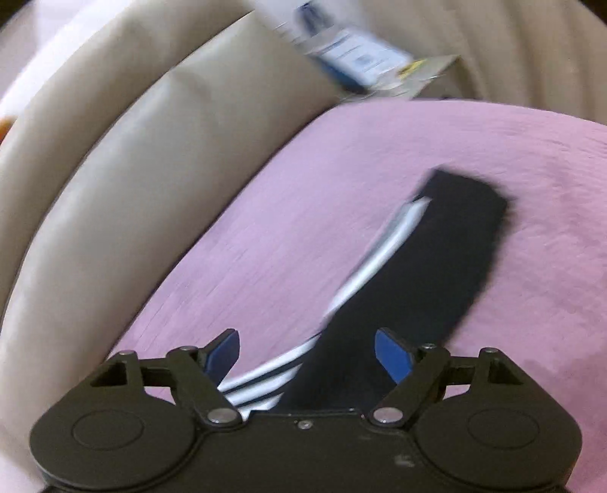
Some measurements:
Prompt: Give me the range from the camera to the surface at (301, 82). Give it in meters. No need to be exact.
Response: about 0.59 m

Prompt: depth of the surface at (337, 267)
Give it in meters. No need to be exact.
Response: about 0.33 m

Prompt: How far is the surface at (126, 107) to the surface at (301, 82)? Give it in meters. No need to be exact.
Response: about 0.43 m

